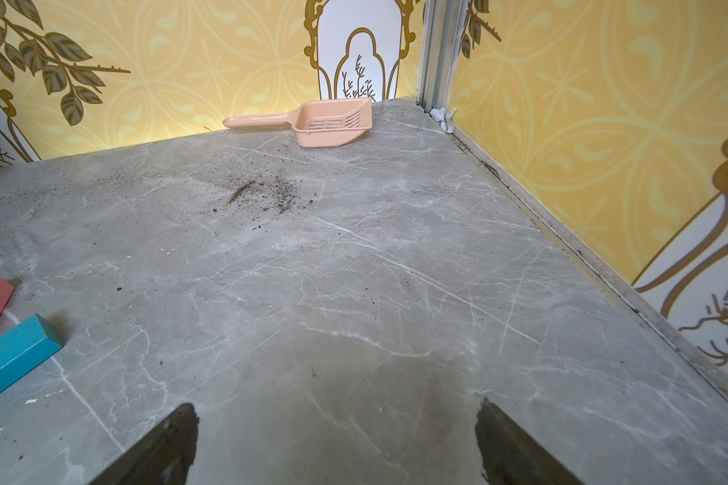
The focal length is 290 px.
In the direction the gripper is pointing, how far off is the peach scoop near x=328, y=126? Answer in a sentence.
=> Measured along the approach axis, the fingertips are short of the peach scoop near x=328, y=126 by 33.9 cm.
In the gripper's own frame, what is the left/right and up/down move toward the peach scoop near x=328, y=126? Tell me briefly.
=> Shift 0.6 cm left and 6.4 cm up.
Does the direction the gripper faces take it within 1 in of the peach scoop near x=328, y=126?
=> no
